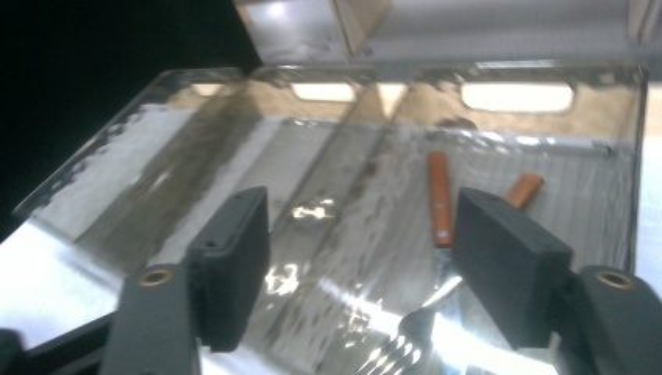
Input: How far off is the surface at <228, 180> from the fork located at <402, 344> in inches?
Output: It comes to 10.2in.
Input: Depth to the fork located at <402, 344>, please. [inches]
Output: 9.1in from the camera.
Input: The surface at <456, 133> or the surface at <501, 341>: which one is farther away from the camera?
Output: The surface at <456, 133>, by depth.
Input: Estimate how far from the lens the surface at <631, 357> is. [inches]
Output: 1.9in or so.
Input: Estimate the distance from the camera to the surface at <345, 266>. [inches]
Output: I'd estimate 11.1in.
Input: Next, the distance between the surface at <66, 117> and the surface at <501, 341>. [inches]
Output: Somewhere around 47.1in.
